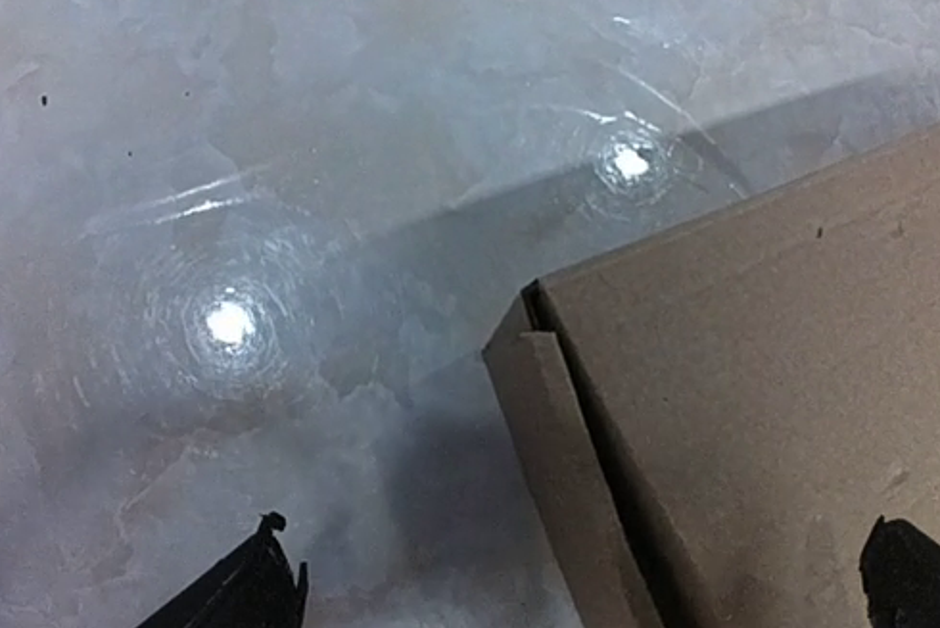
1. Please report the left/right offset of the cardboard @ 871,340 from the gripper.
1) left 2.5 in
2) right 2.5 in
2
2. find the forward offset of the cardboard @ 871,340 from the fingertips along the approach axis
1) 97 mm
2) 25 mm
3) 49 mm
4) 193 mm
3
